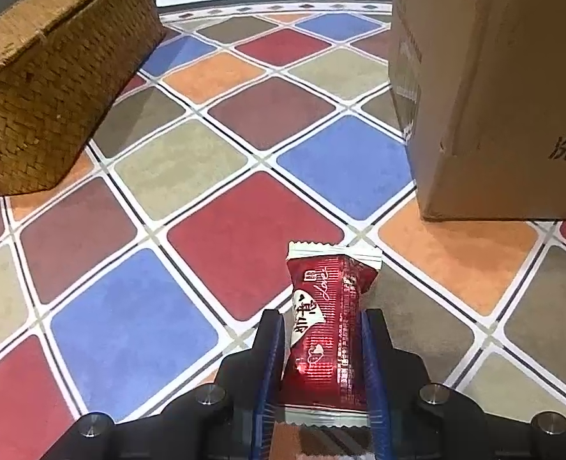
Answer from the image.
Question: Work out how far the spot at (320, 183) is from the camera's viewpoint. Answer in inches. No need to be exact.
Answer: 8

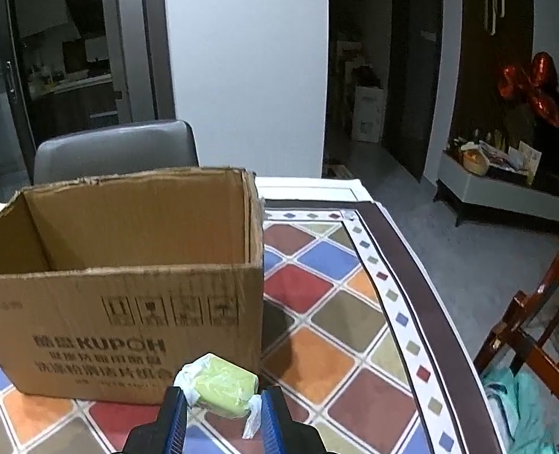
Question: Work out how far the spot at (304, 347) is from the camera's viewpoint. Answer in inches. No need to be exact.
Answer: 13

